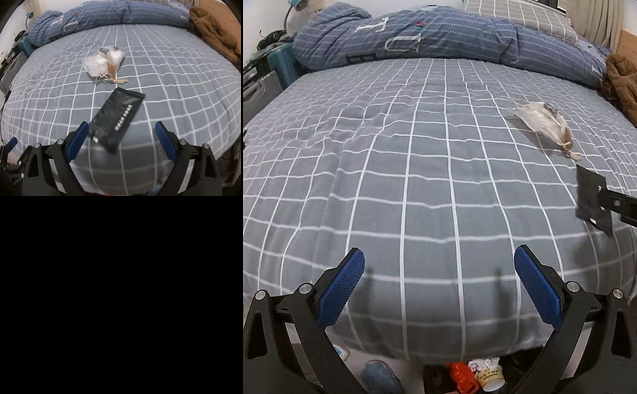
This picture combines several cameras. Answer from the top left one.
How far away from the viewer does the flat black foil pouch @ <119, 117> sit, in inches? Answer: 5.9 in
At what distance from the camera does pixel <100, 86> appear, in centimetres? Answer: 20.1 cm
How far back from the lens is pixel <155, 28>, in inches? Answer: 18.1 in
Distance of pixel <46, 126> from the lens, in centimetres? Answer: 15.1 cm
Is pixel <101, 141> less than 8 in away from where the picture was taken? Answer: Yes
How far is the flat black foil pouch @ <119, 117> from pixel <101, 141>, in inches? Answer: 1.9 in
